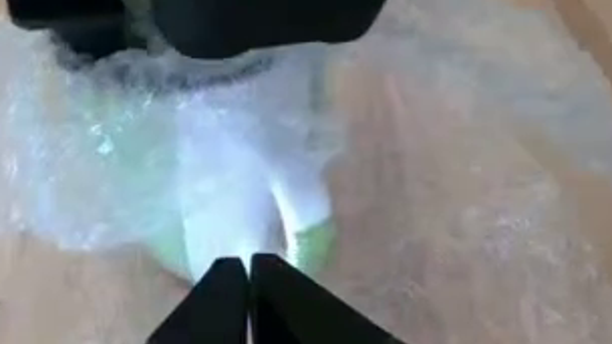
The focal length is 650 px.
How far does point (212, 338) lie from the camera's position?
0.240ft

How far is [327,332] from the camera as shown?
78mm

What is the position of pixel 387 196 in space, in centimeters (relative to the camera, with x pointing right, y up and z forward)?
(3.3, -1.0, 28.6)

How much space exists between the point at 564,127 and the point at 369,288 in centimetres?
11.8

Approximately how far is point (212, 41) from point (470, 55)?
0.23 metres

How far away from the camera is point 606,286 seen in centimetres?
25.8

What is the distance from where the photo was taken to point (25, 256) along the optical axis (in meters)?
0.27

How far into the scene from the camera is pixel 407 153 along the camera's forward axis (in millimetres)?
300

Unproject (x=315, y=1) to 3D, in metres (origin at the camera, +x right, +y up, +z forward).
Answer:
(0.001, 0.034, 0.132)

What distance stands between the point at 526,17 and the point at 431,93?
74 millimetres

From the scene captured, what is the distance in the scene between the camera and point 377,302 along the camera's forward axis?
0.835 ft

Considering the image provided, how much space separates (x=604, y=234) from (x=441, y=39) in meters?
0.13

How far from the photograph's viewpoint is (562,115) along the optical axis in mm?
312

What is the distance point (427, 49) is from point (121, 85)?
20.5cm

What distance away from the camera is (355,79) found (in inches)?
13.02

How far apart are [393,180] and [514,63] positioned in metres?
0.09

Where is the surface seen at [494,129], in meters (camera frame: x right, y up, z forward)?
(0.081, 0.019, 0.307)

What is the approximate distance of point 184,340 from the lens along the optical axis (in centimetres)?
7.2
